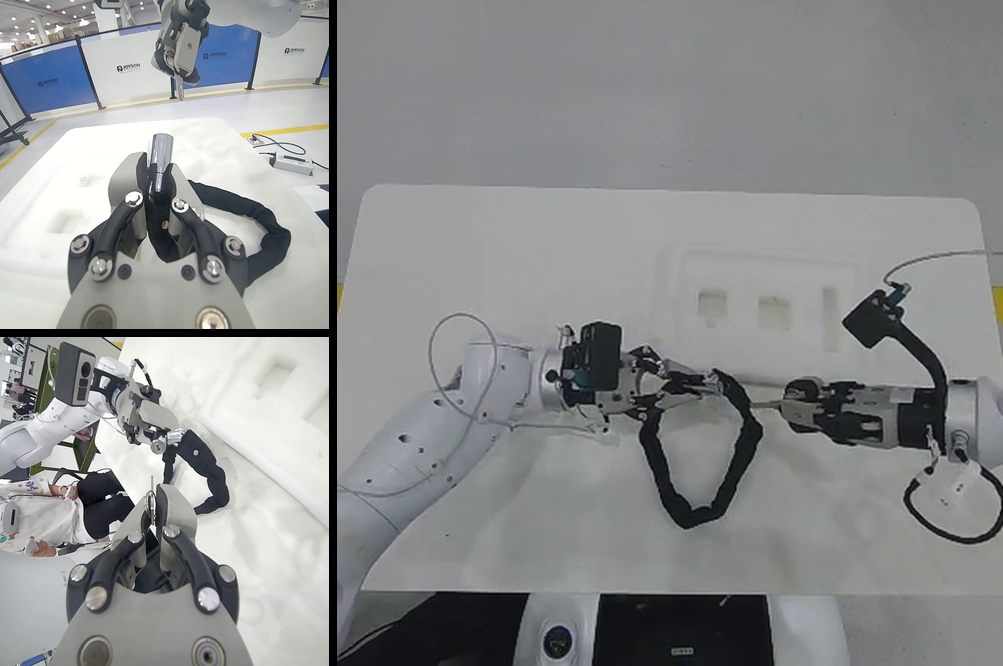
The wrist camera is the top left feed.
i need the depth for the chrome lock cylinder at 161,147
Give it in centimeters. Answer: Approx. 13.0 centimeters
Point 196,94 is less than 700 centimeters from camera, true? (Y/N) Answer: Y
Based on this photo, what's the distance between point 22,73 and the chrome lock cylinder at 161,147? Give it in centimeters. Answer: Approx. 380.3 centimeters
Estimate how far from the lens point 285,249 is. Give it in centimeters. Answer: Approx. 18.3 centimeters
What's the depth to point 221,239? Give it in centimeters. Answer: Approx. 7.7 centimeters
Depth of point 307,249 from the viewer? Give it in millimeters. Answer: Approx. 191 millimeters
